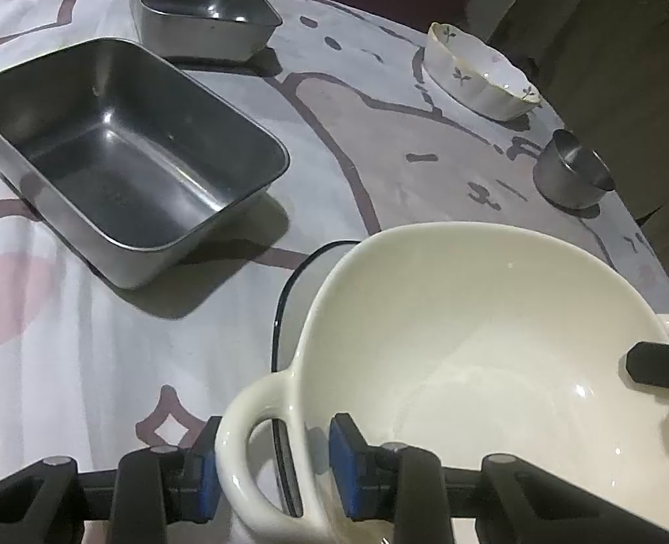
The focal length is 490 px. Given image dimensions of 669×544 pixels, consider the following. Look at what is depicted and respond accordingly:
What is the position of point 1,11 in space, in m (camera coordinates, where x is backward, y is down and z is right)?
(-0.279, -0.212, -0.249)

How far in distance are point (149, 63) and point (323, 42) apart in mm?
246

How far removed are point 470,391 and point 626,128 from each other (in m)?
2.711

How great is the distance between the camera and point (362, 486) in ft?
0.328

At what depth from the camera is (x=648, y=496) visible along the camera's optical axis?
0.170 m

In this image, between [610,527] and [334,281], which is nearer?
[610,527]

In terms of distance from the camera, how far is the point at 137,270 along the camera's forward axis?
17.1 cm

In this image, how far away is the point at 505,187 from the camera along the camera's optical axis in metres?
0.411

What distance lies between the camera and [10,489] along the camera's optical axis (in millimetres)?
70

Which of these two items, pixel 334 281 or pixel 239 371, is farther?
pixel 239 371

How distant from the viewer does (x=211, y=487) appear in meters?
0.102

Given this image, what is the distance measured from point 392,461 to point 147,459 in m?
0.053

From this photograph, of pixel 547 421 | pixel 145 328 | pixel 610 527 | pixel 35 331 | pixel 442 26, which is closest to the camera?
pixel 610 527

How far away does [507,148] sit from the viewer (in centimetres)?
47.1

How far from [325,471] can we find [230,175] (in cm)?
15.7

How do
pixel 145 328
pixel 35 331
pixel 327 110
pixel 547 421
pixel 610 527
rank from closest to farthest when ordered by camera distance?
pixel 610 527 < pixel 35 331 < pixel 145 328 < pixel 547 421 < pixel 327 110

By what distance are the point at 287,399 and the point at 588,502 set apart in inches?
3.57

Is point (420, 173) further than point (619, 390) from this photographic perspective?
Yes

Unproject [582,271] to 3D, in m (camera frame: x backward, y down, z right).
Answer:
(-0.205, -0.002, 0.114)

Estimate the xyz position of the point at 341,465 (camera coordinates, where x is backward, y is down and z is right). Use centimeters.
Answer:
(-11.7, 4.8, 0.2)

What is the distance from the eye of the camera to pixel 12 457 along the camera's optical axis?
13.3 centimetres

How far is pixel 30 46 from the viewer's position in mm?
265

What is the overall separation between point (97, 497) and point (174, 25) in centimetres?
29.0
